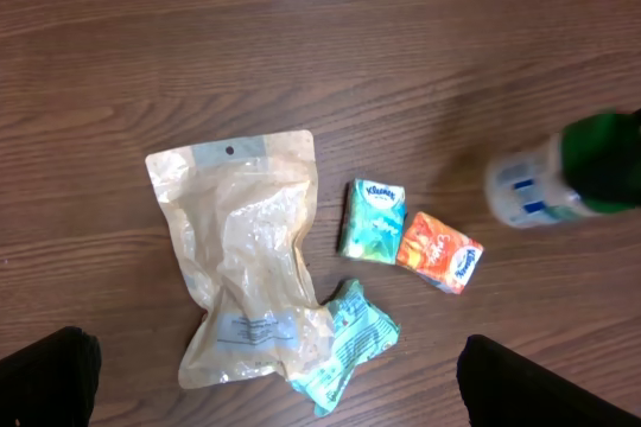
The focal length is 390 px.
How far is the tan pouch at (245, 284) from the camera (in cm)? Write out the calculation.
Real size ≈ 21.4 cm
Endpoints: (228, 140), (256, 377)
Size in the image = √((256 − 228)² + (377 − 140)²) = 239 px
Depth = focal length × real size ÷ size in the image = 390 × 21.4 ÷ 239 = 34.9 cm
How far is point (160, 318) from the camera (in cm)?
36.9
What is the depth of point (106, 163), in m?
0.371
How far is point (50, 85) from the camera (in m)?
0.370
